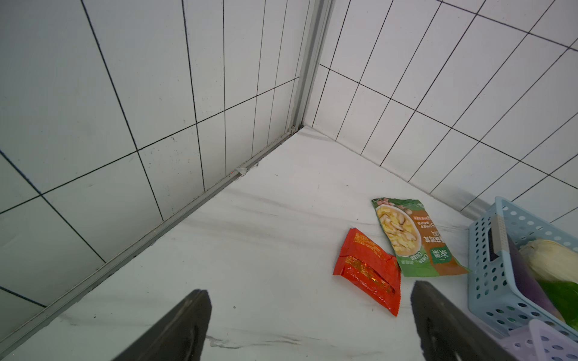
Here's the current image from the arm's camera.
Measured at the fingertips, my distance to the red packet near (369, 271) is 9 in.
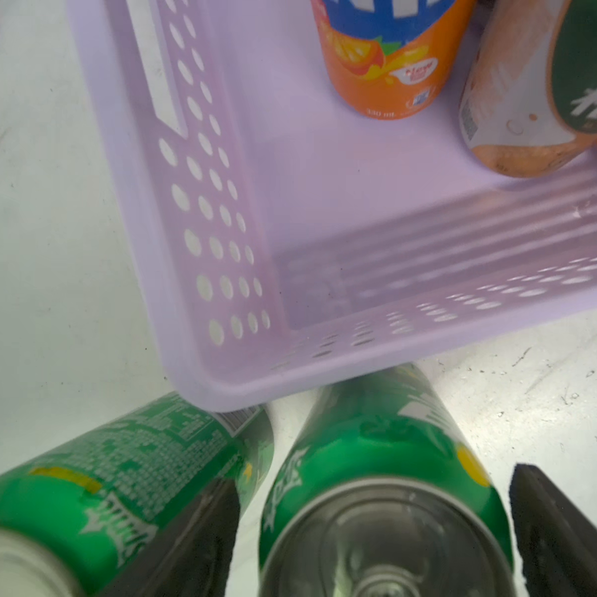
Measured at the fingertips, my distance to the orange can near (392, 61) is 5 in.
